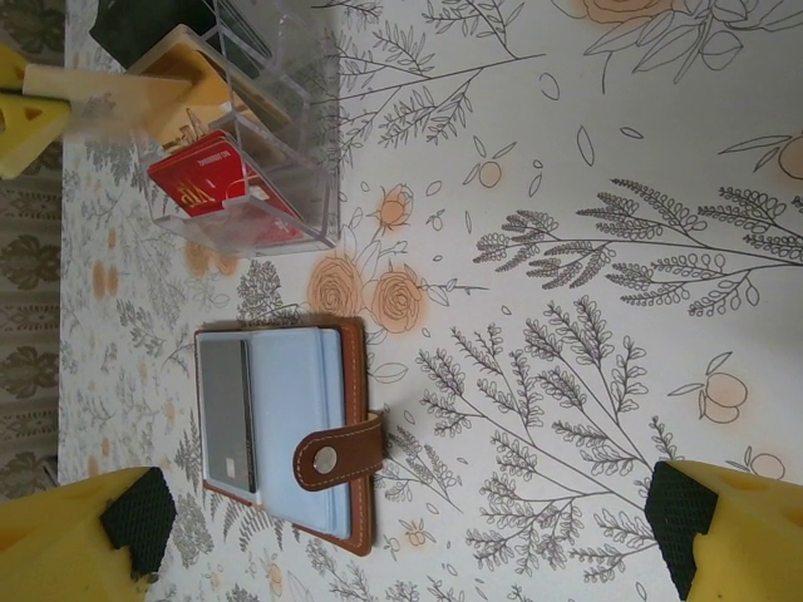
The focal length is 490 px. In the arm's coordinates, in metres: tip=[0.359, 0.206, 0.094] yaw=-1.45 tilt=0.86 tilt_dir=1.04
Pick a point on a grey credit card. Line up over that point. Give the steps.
Grey credit card: pixel (226, 414)
Where the gripper would land: (586, 417)
Offset right in the image: about -0.210 m
Offset up in the image: about -0.021 m
Image right, in the arm's axes = (cos(yaw), sin(yaw)) = (cos(-1.45), sin(-1.45)) = (0.121, -0.993)
Image up, in the arm's axes = (-sin(yaw), cos(yaw)) = (0.993, 0.121)
Move = offset right * image right + offset up * image up = -0.210 * (0.121, -0.993) + (-0.021) * (0.993, 0.121) = (-0.046, 0.206) m
New position = tip + move = (0.359, 0.206) + (-0.046, 0.206) = (0.313, 0.412) m
Distance to move = sqrt((-0.046)^2 + 0.206^2) = 0.211 m
Lined up to begin with (within 0.02 m)? 0.211 >= 0.02, so no
